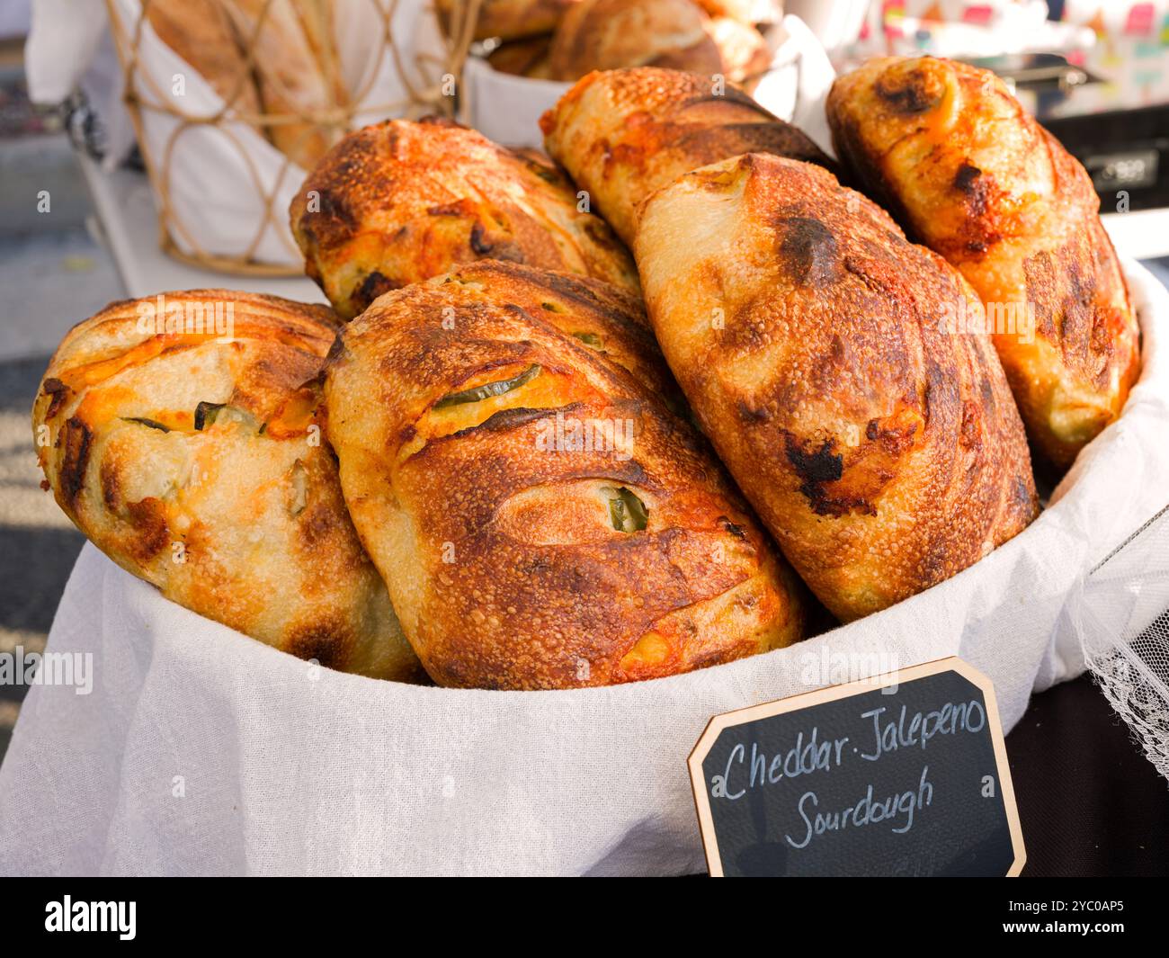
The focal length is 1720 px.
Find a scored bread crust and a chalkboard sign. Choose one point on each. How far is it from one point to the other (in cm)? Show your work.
Scored bread crust: at (536, 494), depth ≈ 60.6 cm
Chalkboard sign: at (863, 780), depth ≈ 58.9 cm
Offset in the image plane ≈ 14.9 cm
Depth offset = 60.6 - 58.9 = 1.7 cm
Distance = √(offset in the image plane² + depth offset²) = √(14.9² + 1.7²) = 15.0 cm
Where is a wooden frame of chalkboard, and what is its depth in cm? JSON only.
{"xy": [834, 696], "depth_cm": 58.2}
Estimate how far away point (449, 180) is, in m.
0.750
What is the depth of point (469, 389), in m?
0.618
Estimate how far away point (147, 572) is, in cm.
64.5
